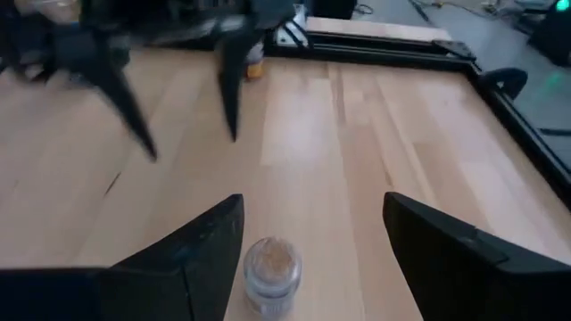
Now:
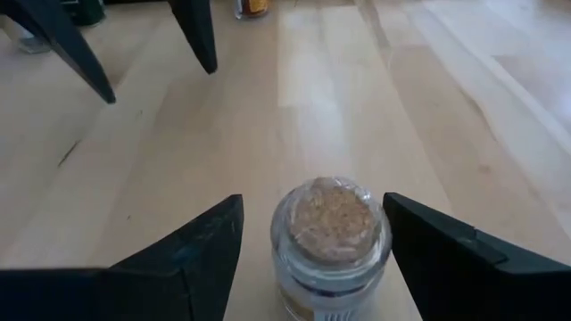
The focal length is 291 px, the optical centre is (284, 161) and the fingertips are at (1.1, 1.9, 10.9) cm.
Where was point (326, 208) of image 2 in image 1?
[271, 255]
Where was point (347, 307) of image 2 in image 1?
[277, 304]
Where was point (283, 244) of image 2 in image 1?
[248, 272]
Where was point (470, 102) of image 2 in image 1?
[387, 177]
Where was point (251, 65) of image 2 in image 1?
[244, 125]
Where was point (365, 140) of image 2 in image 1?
[312, 199]
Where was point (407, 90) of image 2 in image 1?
[348, 162]
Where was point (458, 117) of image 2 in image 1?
[376, 188]
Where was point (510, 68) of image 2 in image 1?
[422, 154]
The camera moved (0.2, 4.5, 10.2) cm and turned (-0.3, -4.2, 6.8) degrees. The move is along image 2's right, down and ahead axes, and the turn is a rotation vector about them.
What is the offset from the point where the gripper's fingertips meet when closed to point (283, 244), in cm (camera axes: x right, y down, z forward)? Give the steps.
In image 1: (248, 272)
Lens distortion: small, but the parallax is too slight for a reliable depth
Estimated depth ≈ 9.2 cm
Right of the camera = (x − centre x) × depth / focal length = (283 − 284) × 9.2 / 291 = 0.0 cm
Down from the camera = (y − centre y) × depth / focal length = (244 − 161) × 9.2 / 291 = 2.6 cm
Offset = (right, down, depth) − fingertips = (0.0, 2.6, 9.2) − (1.1, 1.9, 10.9) = (-1.1, 0.7, -1.7) cm
Is that point where the fingertips would close? yes
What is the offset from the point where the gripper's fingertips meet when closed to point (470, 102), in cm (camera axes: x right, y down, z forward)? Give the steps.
In image 1: (387, 177)
Lens distortion: small
With the camera's turn undone = (387, 177) rotated by (0.3, 4.2, -6.8) degrees = (413, 162)
Shift in y = 162 − 102 = 60 px
Pixels from centre = 162 − 161 = 1 px
Depth = (focal length × move down − pixels from centre × move ahead) / shift = (291 × 4.5 − 1 × 10.2) / 60 = (1309.5 − 10.2) / 60 = 1299.3 / 60 = 21.7 cm
Right of the camera ≈ 14.0 cm
Down from the camera ≈ -4.5 cm
Offset = (right, down, depth) − fingertips = (14.0, -4.5, 21.7) − (1.1, 1.9, 10.9) = (12.9, -6.4, 10.8) cm
Is that point where the fingertips would close? no
